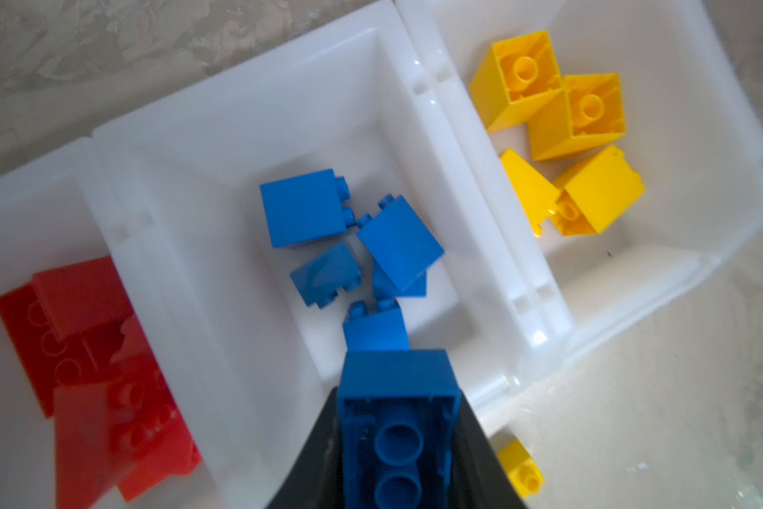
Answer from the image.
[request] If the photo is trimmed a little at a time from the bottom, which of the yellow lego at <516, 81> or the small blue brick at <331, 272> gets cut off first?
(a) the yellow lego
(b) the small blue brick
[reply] b
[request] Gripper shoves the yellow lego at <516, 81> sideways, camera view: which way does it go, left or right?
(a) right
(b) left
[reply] a
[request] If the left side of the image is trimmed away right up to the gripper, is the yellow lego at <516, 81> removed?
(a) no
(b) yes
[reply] a
